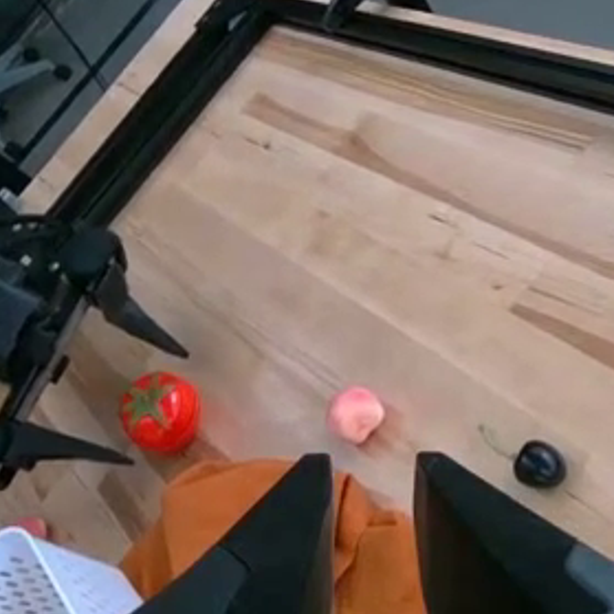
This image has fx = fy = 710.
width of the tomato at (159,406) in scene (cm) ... 5.3
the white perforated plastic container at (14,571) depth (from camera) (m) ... 0.424
